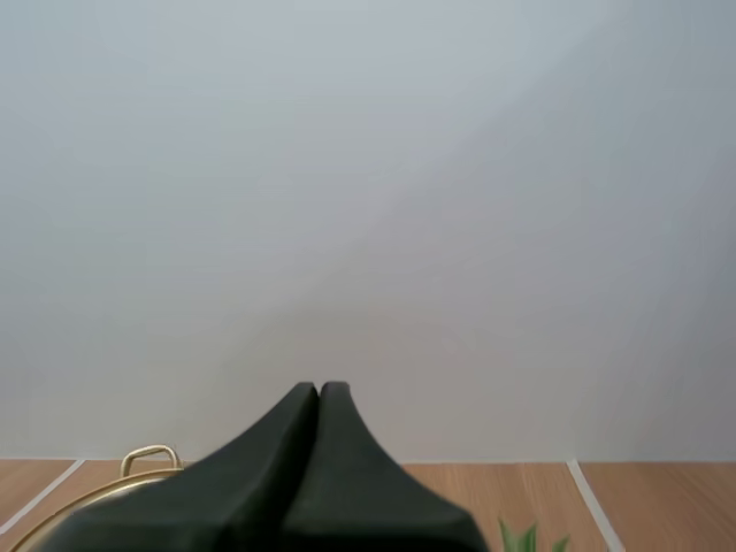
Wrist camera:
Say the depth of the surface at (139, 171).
Approximately 47.4 centimetres
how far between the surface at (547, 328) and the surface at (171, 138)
Approximately 44.1 centimetres
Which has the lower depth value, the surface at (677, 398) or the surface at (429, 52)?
The surface at (429, 52)
